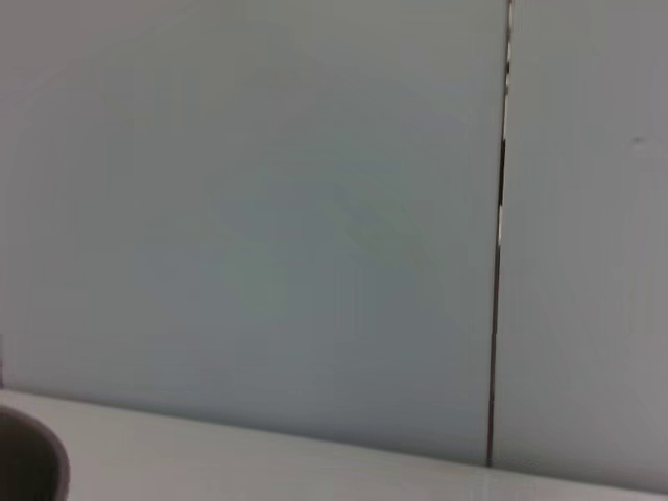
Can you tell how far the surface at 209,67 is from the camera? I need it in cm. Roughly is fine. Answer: 45
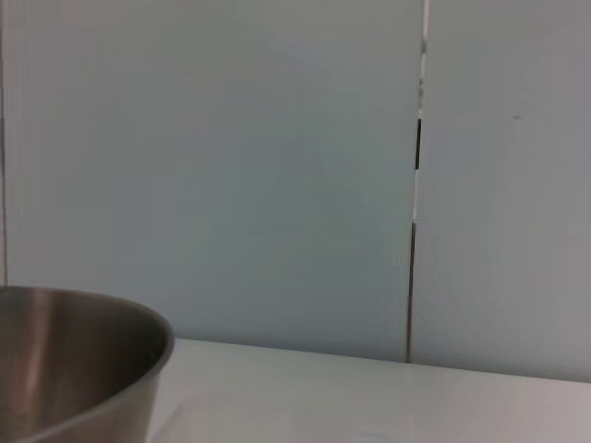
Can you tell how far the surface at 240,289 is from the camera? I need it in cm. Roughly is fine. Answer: 54
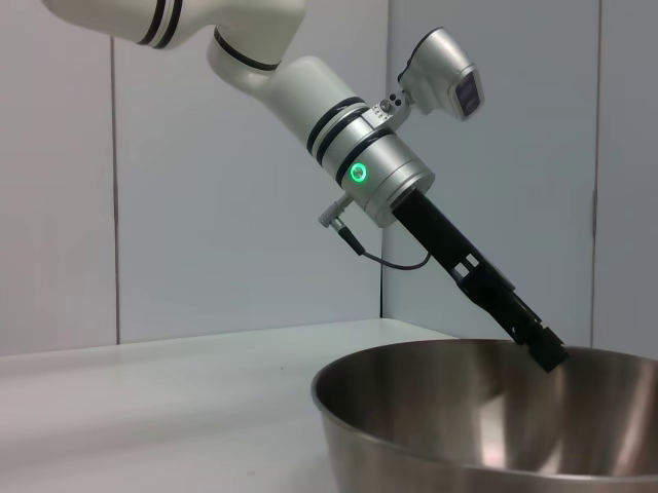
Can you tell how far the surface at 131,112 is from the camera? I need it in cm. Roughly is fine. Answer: 80
